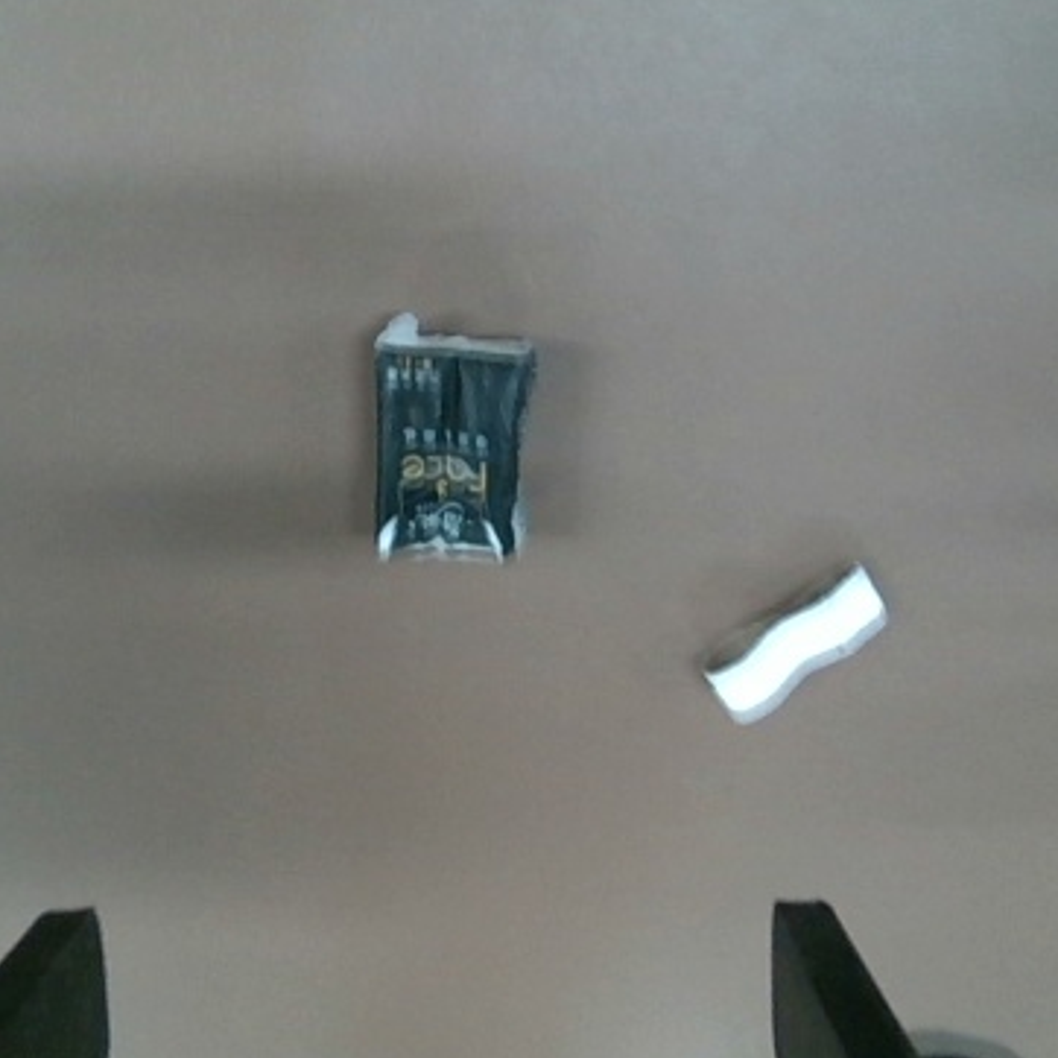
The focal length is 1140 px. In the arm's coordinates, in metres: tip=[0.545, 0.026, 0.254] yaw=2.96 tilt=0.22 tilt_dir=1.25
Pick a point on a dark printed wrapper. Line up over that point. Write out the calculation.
Dark printed wrapper: pixel (454, 393)
Where the gripper would land: (496, 469)
Error right in the image ≈ -0.014 m
Error up in the image ≈ 0.026 m
Image right, in the arm's axes = (cos(yaw), sin(yaw)) = (cos(2.96), sin(2.96)) = (-0.984, 0.181)
Image up, in the arm's axes = (-sin(yaw), cos(yaw)) = (-0.181, -0.984)
Move = error right × image right + error up × image up = -0.014 × (-0.984, 0.181) + 0.026 × (-0.181, -0.984) = (0.009, -0.028) m
Target = tip + move = (0.545, 0.026) + (0.009, -0.028) = (0.554, -0.002) m
Distance to move = √(0.009² + (-0.028)²) = 0.029 m
Lined up already (within 0.02 m)? 0.029 ≥ 0.02, so no
